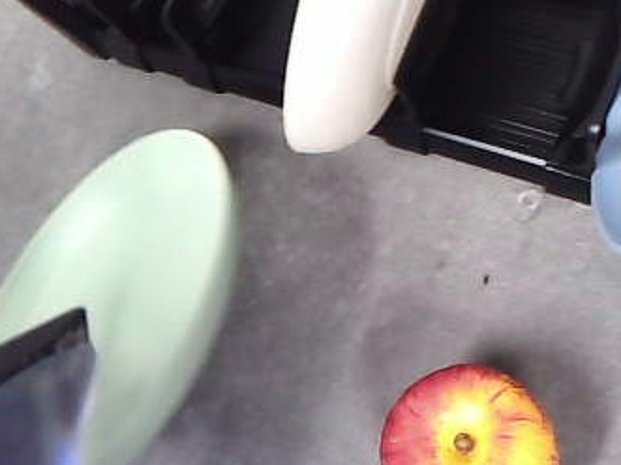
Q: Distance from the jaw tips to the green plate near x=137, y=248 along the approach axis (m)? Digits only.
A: 0.280
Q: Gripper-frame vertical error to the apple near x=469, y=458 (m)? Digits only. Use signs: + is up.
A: -0.150
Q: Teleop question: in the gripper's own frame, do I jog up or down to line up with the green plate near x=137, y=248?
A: down
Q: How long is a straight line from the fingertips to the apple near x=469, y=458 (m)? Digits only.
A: 0.214
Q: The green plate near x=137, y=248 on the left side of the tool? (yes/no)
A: yes
